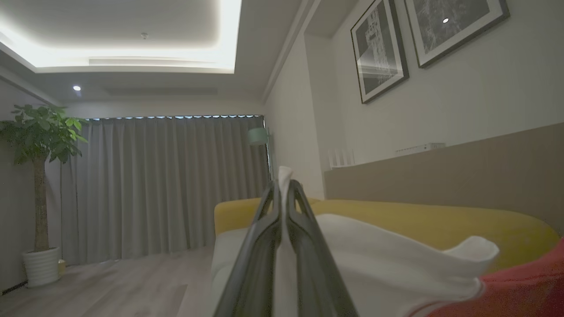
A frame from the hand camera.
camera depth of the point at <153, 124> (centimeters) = 333.5
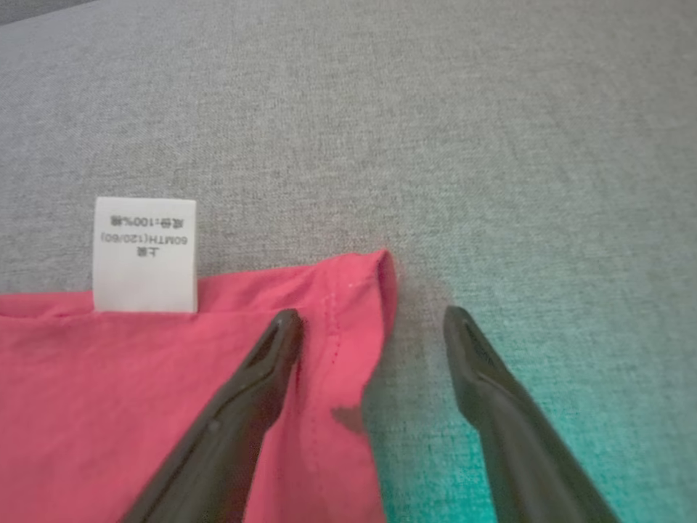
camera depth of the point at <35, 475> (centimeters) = 8.9
